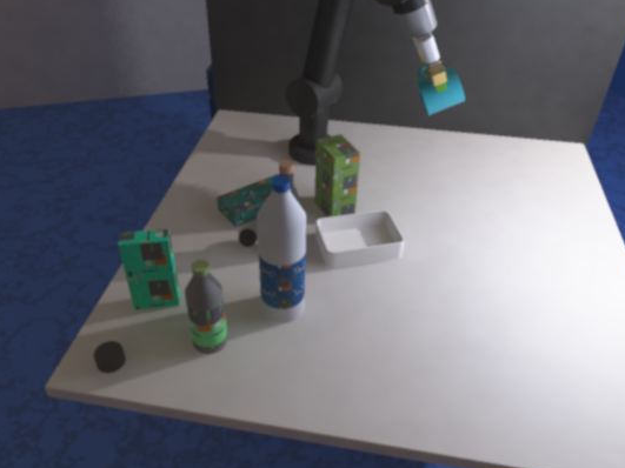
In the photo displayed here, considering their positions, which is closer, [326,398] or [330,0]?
[326,398]

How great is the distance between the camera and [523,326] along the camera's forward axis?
3.756 feet

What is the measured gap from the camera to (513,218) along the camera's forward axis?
1.41 m

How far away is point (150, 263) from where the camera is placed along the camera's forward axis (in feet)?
3.54

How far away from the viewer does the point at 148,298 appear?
1136 mm

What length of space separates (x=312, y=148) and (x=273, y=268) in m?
0.61

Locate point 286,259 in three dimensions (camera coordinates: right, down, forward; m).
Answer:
(-0.047, 0.045, 1.028)

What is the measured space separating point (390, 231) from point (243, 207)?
0.35 metres

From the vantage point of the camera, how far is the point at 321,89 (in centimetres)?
145.0

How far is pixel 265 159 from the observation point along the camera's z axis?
1598 mm

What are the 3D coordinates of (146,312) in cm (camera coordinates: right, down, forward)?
(-33.5, 15.8, 114.8)

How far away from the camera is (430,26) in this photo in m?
1.18

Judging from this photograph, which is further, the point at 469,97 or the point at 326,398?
the point at 469,97

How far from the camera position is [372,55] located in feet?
5.34

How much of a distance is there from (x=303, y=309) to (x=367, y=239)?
27.2 cm

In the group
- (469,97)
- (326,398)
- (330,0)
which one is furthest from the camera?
(469,97)

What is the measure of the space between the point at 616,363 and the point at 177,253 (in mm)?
913
